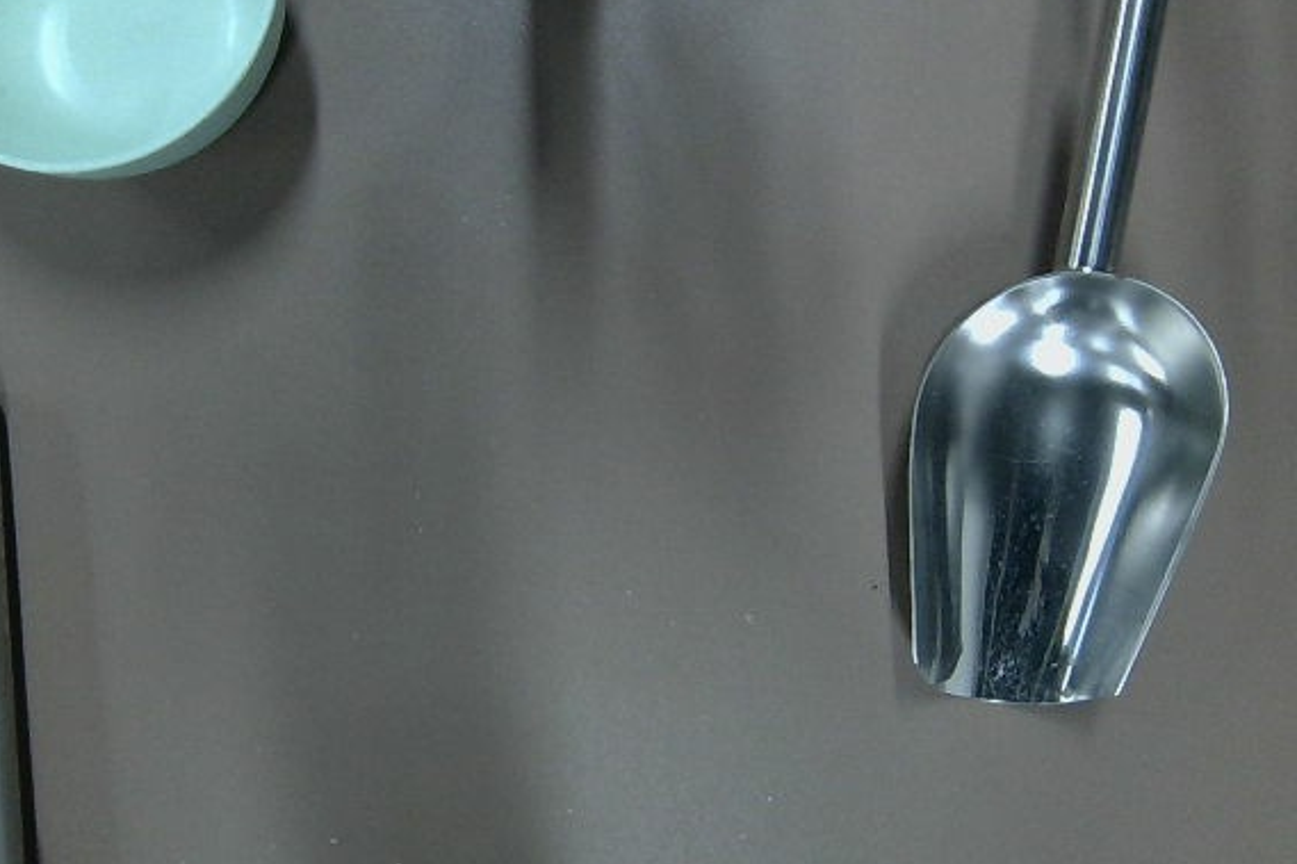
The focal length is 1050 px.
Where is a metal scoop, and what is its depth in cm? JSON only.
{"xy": [1072, 404], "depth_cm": 33.3}
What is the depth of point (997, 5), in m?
0.373
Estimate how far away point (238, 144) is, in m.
0.382
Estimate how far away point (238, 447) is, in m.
0.379
